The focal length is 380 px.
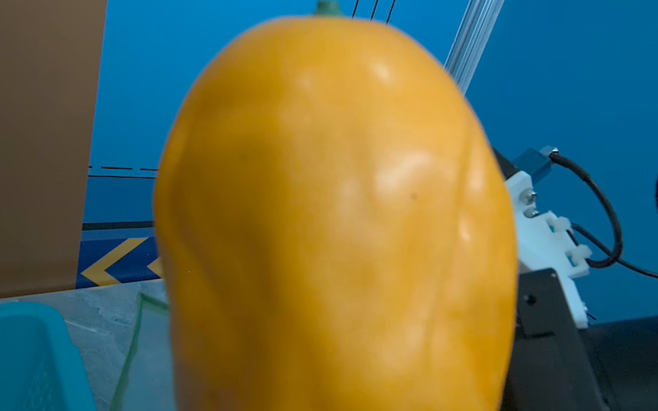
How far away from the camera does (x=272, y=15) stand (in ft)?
1.639

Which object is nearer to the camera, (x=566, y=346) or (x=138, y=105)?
(x=566, y=346)

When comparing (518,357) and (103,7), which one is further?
(103,7)

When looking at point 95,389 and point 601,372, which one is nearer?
point 601,372

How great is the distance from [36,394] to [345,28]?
39.4 cm

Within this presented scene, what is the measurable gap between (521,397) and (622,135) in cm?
60.8

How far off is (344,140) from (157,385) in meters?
0.463

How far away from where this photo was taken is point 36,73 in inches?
15.52

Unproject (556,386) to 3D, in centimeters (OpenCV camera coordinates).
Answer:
(5.6, 4.2, 9.7)

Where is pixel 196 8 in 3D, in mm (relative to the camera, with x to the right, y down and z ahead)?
(-159, -221, 447)

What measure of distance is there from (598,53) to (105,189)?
72.8 centimetres

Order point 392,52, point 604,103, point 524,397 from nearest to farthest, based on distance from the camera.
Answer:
point 392,52 < point 524,397 < point 604,103

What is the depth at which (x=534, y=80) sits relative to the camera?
0.639m

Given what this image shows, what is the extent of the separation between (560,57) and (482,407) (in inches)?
27.51

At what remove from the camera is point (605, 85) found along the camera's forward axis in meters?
0.560

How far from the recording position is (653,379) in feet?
0.358

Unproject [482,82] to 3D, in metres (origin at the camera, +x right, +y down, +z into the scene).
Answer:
(0.294, -0.223, 0.714)

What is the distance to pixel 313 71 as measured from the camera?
0.180 feet

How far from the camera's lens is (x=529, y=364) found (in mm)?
102

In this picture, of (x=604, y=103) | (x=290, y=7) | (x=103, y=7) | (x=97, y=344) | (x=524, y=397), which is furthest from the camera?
(x=604, y=103)

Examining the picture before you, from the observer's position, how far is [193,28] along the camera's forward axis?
455mm

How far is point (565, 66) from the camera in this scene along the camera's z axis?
601 mm

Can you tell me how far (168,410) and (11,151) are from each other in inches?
18.31
